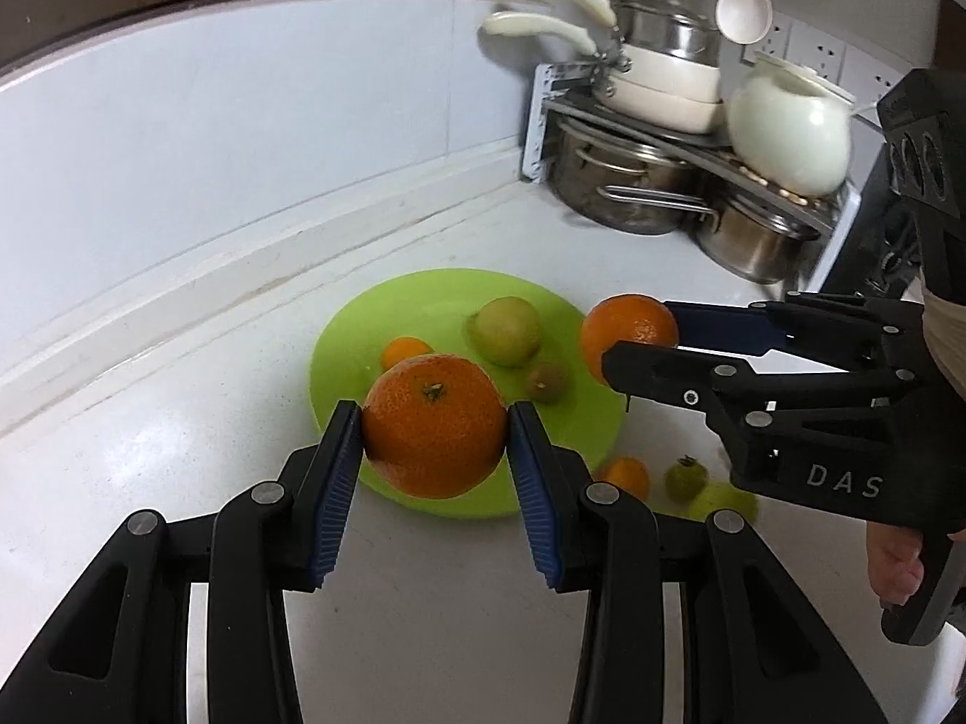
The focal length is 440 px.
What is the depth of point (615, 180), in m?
0.447
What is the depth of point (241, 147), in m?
0.312
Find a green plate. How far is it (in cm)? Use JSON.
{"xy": [429, 303], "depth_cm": 36.0}
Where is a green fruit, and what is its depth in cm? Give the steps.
Location: (503, 329)
Edges: (482, 355), (534, 307)
Apparent size = √((534 - 482)² + (355 - 307)²) = 71 px
Actual size ≈ 5.0 cm
Distance from the camera = focal length · actual size / apparent size = 440 · 5.0 / 71 = 31.0 cm
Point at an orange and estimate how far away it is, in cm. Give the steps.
Location: (433, 419)
Edges: (362, 426), (506, 426)
Apparent size = 506 - 362 = 144 px
Actual size ≈ 3.8 cm
Distance from the camera = focal length · actual size / apparent size = 440 · 3.8 / 144 = 11.6 cm
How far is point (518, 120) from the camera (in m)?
0.540
